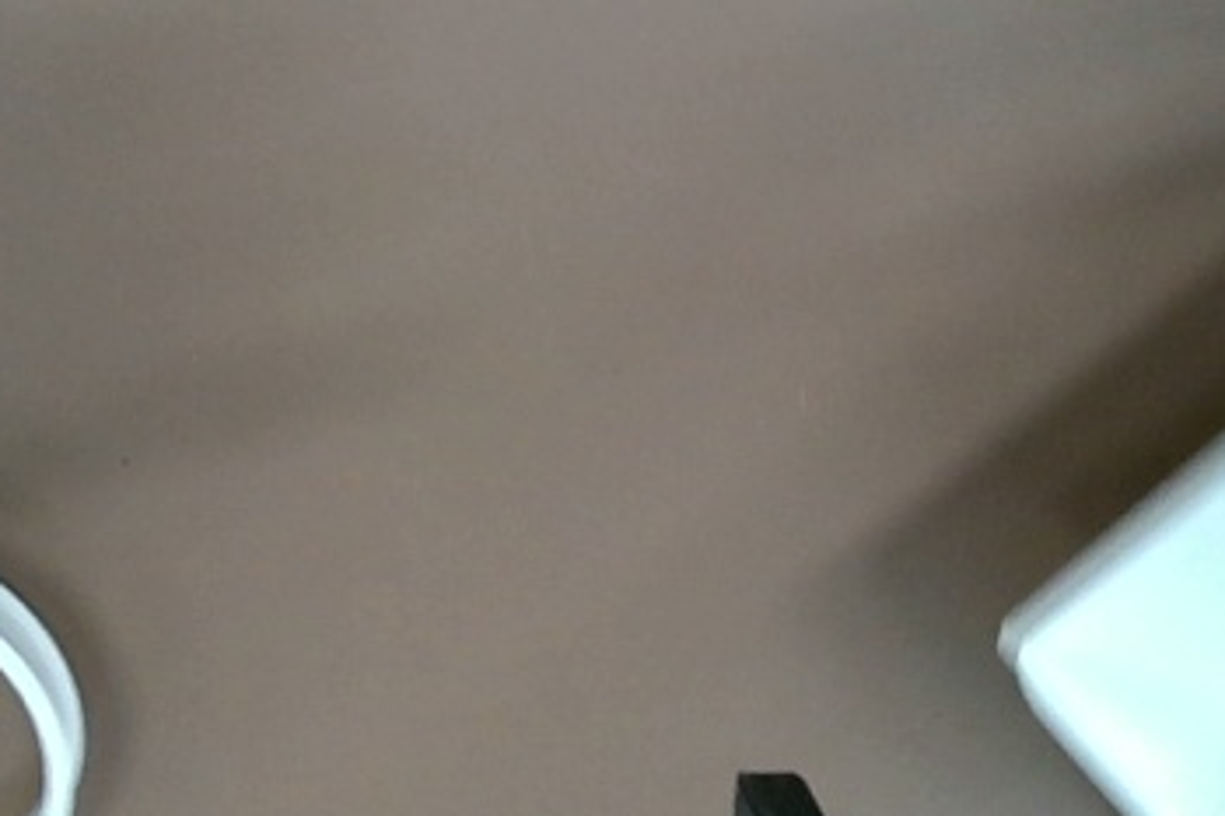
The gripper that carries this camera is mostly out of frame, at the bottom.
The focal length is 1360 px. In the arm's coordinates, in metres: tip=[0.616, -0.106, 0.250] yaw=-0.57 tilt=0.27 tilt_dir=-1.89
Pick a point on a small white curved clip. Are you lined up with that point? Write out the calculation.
Small white curved clip: at (57, 723)
Where the gripper would land: (331, 207)
Error right in the picture ≈ -0.096 m
Error up in the picture ≈ -0.162 m
Picture right, in the arm's axes = (cos(yaw), sin(yaw)) = (cos(-0.57), sin(-0.57)) = (0.842, -0.540)
Picture up, in the arm's axes = (-sin(yaw), cos(yaw)) = (0.540, 0.842)
Move = error right × picture right + error up × picture up = -0.096 × (0.842, -0.540) + (-0.162) × (0.540, 0.842) = (-0.168, -0.085) m
Goal = tip + move = (0.616, -0.106) + (-0.168, -0.085) = (0.448, -0.191) m
Length of the move = √((-0.168)² + (-0.085)²) = 0.188 m
Lined up (within 0.02 m)? 0.188 ≥ 0.02, so no
